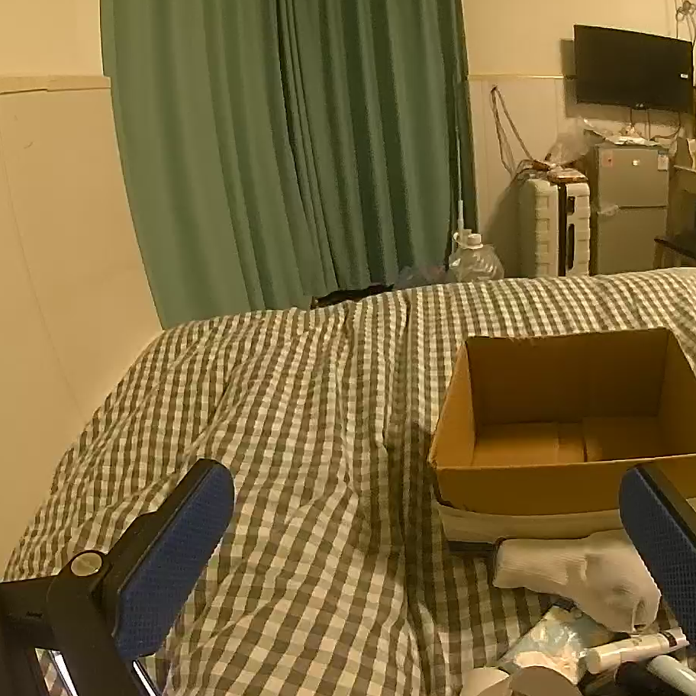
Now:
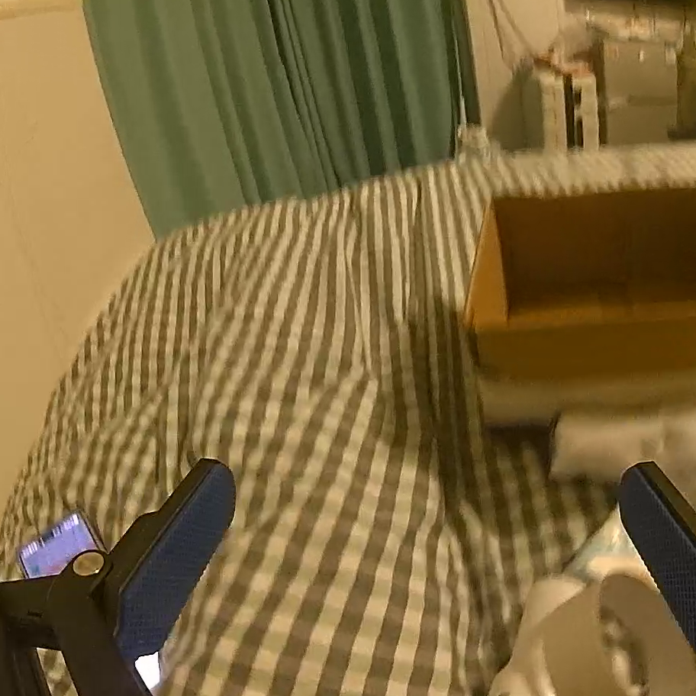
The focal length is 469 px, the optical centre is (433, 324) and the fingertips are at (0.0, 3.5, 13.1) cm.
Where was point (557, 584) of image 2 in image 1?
[487, 673]
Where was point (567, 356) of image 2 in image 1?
[511, 495]
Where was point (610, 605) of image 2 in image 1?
[528, 693]
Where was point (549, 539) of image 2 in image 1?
[489, 637]
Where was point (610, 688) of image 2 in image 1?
out of view
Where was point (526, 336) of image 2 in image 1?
[481, 473]
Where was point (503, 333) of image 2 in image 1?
[461, 471]
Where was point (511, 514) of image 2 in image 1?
[460, 615]
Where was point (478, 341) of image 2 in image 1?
[439, 477]
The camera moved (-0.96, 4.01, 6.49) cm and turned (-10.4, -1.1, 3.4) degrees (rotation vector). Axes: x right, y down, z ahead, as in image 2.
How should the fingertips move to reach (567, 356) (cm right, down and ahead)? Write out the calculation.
In image 1: (511, 495)
Lens distortion: too large to triangulate
Estimated depth ≈ 25.0 cm
Right of the camera ≈ 7.4 cm
Down from the camera ≈ 1.7 cm
Offset = (right, down, depth) - fingertips = (7.4, 1.7, 25.0) - (0.0, 3.5, 13.1) = (7.4, -1.8, 11.9) cm
If I closed now, would that point be between the fingertips? no
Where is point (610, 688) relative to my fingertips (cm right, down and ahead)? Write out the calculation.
In image 1: out of view, so can't triangulate
Estimated depth ≈ 14.4 cm
Right of the camera ≈ 7.5 cm
Down from the camera ≈ 15.5 cm
Offset = (right, down, depth) - fingertips = (7.5, 15.5, 14.4) - (0.0, 3.5, 13.1) = (7.5, 12.0, 1.3) cm
If I closed now, would that point be between the fingertips? no
